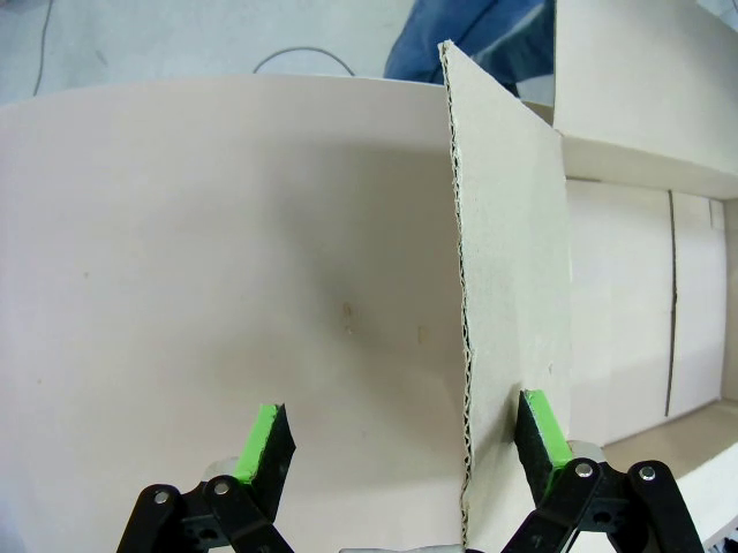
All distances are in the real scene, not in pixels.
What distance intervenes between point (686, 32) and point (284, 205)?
0.337 meters

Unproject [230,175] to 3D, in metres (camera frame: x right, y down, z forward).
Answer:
(-0.103, -0.085, 0.270)

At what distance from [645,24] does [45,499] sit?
58.6 centimetres

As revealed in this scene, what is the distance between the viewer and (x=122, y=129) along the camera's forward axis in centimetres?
25.0

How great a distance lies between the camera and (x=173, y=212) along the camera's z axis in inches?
10.35

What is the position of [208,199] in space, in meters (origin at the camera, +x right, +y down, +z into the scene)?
(-0.117, -0.068, 0.267)

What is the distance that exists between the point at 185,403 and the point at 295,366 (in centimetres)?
8.6

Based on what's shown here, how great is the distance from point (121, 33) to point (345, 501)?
4.767ft

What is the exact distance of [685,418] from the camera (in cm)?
37.0

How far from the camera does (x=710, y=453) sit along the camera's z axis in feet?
0.922

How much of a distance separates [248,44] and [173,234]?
1107 mm

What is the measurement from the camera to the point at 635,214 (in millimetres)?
343

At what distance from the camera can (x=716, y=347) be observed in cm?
38.5

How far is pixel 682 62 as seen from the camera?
210mm

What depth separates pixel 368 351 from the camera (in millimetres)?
296

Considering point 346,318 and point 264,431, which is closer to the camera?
point 264,431

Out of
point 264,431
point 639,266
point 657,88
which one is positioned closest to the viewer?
point 264,431

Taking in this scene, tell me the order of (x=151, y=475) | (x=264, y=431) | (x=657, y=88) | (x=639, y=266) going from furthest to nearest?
(x=639, y=266), (x=151, y=475), (x=657, y=88), (x=264, y=431)

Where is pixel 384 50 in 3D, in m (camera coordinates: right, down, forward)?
(0.022, -0.775, 1.150)

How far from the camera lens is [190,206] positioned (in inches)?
10.44

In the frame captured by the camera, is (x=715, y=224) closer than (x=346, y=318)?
No

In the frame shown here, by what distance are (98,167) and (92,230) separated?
1.86 inches

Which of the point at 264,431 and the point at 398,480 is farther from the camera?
the point at 398,480
